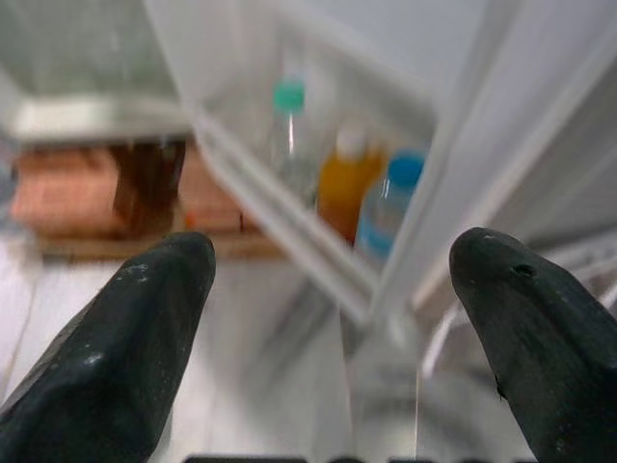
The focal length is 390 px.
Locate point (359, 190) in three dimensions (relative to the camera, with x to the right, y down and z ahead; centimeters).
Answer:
(4.5, -3.8, 37.4)

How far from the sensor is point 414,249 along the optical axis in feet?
0.932

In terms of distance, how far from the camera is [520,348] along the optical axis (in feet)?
0.240

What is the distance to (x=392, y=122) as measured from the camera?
335 millimetres

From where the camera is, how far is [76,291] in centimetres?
83.1

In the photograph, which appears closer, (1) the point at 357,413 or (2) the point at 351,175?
(2) the point at 351,175

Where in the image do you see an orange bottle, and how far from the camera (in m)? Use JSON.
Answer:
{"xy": [345, 189], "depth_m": 0.380}

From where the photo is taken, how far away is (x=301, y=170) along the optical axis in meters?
0.447

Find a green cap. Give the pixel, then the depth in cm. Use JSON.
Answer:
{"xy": [288, 95], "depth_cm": 36.4}

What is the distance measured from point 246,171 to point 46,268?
64.8 centimetres

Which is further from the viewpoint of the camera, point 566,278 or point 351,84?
point 351,84

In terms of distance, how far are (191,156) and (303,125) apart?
1.294 ft

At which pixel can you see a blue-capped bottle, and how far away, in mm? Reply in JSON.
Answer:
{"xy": [391, 207], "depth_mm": 330}

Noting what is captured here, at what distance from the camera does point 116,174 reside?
795 mm

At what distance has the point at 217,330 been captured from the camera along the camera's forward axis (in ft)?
2.581

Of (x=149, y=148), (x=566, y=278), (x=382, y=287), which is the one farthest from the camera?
(x=149, y=148)

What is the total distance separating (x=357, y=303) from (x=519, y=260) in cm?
34.6

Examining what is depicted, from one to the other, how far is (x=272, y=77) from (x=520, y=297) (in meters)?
0.427

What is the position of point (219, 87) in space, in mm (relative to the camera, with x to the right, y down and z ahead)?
(-112, -173, 476)

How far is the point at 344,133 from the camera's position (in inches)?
14.31
